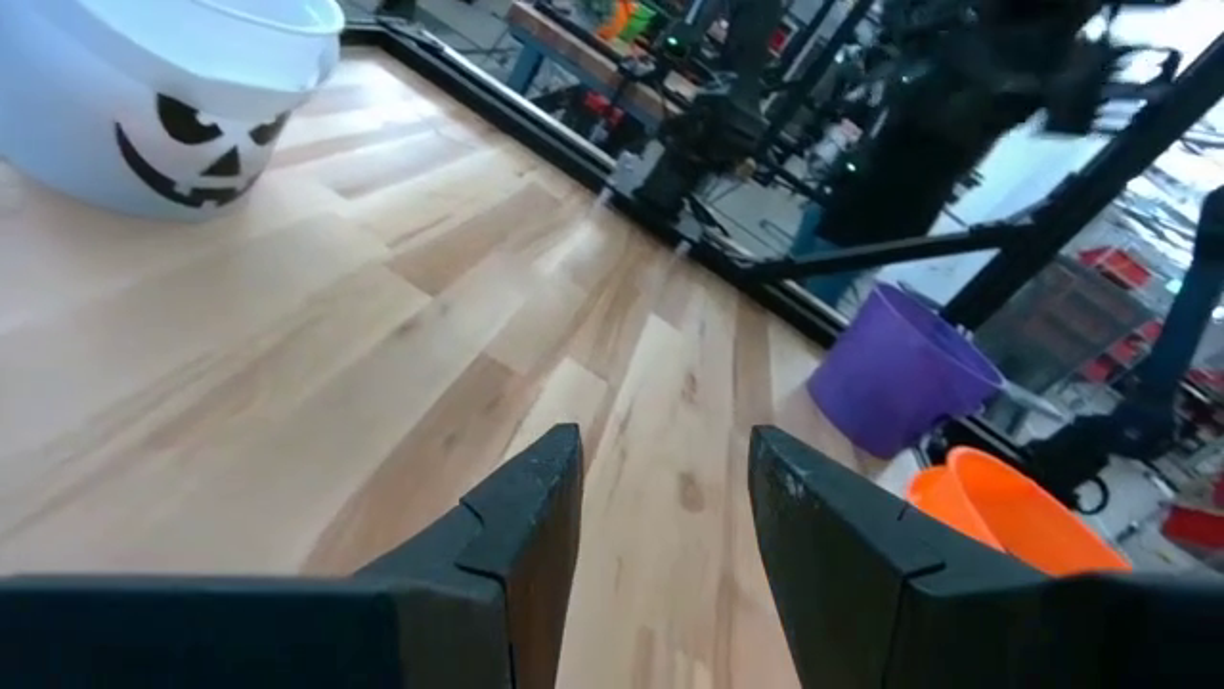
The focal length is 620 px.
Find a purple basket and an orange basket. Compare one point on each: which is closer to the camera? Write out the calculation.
Purple basket: pixel (903, 376), depth ≈ 53.4 cm
Orange basket: pixel (1060, 546), depth ≈ 35.4 cm
Comparison: 35.4 < 53.4
Closer: orange basket
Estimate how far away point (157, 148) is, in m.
0.280
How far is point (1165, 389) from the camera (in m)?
0.684
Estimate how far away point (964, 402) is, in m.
0.532
